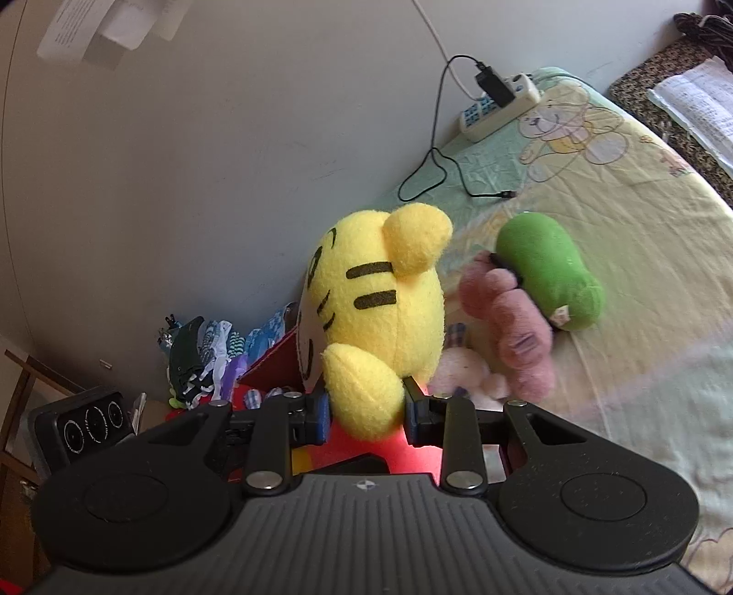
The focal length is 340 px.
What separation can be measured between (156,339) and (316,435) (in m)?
1.472

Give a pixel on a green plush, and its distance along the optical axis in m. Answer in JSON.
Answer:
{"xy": [550, 275], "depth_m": 0.263}

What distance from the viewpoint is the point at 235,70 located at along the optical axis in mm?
532

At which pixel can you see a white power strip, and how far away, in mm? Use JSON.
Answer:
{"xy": [497, 112], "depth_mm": 499}

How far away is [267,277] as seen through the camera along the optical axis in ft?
3.174

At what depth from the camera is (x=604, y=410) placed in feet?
0.721

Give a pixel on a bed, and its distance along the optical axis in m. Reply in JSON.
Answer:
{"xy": [642, 238], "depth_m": 0.250}

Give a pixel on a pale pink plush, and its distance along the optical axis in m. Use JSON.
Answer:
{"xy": [463, 371], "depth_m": 0.296}

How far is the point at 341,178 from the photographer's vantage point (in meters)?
0.730

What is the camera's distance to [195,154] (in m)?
0.671

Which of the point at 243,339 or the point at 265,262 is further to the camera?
the point at 243,339

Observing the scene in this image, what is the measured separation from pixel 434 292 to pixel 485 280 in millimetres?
172

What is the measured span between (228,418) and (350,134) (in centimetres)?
67.5

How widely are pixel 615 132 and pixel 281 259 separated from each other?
32.35 inches

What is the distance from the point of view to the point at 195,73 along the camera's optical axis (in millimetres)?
525

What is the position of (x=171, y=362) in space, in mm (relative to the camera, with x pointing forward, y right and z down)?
(928, -614, 205)

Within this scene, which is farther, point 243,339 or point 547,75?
point 243,339

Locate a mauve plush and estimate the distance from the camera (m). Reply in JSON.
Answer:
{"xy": [518, 334], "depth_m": 0.235}

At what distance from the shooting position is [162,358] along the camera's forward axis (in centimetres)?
137.4

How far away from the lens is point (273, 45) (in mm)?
499

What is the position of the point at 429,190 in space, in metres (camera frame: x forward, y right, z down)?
(0.614, 0.115, -0.200)

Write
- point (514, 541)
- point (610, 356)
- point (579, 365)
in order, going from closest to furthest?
point (514, 541), point (610, 356), point (579, 365)
